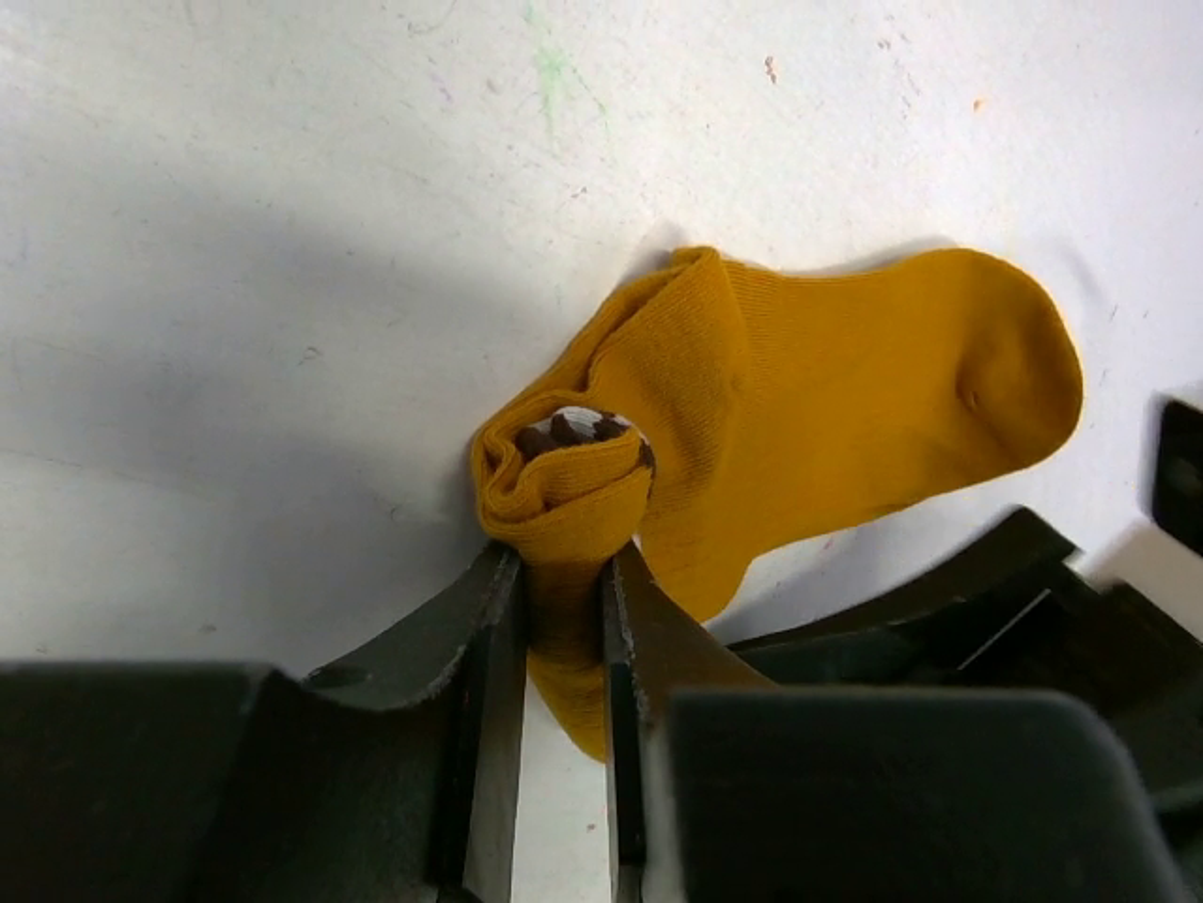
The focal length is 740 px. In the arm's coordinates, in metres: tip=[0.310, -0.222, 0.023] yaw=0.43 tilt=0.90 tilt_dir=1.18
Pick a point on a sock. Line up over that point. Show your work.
Sock: at (803, 409)
Going straight down, the gripper lands at: (528, 523)
Offset right in the image ~ 0.085 m
Offset up in the image ~ 0.014 m
Image right, in the arm's axes = (cos(yaw), sin(yaw)) = (cos(0.43), sin(0.43)) = (0.909, 0.417)
Image up, in the arm's axes = (-sin(yaw), cos(yaw)) = (-0.417, 0.909)
Move = offset right * image right + offset up * image up = 0.085 * (0.909, 0.417) + 0.014 * (-0.417, 0.909) = (0.071, 0.048) m
Target = tip + move = (0.310, -0.222) + (0.071, 0.048) = (0.381, -0.174) m
Length of the move = sqrt(0.071**2 + 0.048**2) = 0.086 m
Lined up before the move (within 0.02 m)? 0.086 >= 0.02, so no
